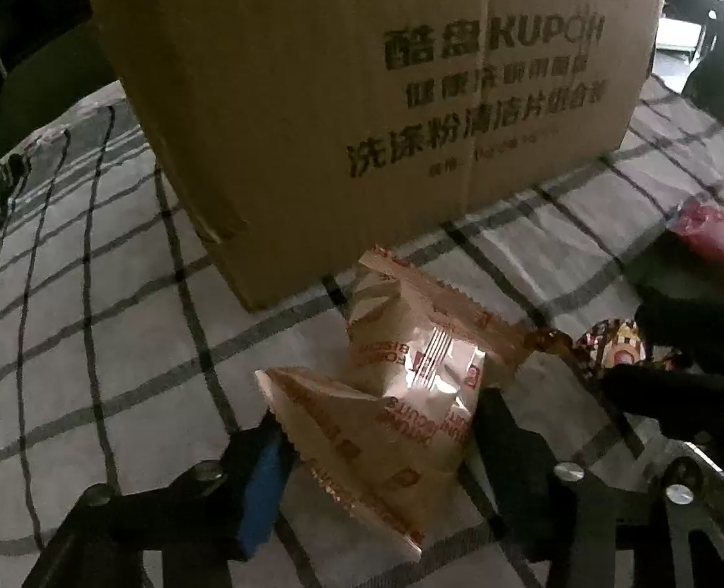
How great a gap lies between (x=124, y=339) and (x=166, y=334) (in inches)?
0.99

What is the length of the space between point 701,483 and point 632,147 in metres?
0.207

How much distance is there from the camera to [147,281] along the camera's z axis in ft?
0.581

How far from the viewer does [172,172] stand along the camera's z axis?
0.094 m

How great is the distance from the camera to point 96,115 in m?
0.338

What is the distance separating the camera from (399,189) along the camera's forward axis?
0.138 meters

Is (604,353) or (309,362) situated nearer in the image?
(604,353)

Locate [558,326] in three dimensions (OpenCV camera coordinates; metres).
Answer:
(0.075, 0.012, 0.138)

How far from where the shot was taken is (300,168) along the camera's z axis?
111 mm

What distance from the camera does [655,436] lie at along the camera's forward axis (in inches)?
3.78

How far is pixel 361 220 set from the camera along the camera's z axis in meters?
0.142

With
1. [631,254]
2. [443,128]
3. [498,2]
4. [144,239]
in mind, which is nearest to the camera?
[498,2]

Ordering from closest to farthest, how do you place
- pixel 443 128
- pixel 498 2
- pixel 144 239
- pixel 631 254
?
1. pixel 498 2
2. pixel 443 128
3. pixel 631 254
4. pixel 144 239

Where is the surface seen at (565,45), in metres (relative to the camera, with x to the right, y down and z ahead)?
(0.075, -0.095, 0.113)

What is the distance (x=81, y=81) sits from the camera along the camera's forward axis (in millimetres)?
403

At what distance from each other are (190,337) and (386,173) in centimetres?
10.3

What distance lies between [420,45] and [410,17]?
0.033ft

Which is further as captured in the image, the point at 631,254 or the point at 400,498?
the point at 631,254

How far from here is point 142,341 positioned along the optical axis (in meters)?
0.157

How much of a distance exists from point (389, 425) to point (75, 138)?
16.91 inches

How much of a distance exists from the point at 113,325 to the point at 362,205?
13.3 cm

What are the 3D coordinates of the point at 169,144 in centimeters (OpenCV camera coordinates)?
(-4.9, -3.8, 8.7)

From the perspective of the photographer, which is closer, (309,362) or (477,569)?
(477,569)
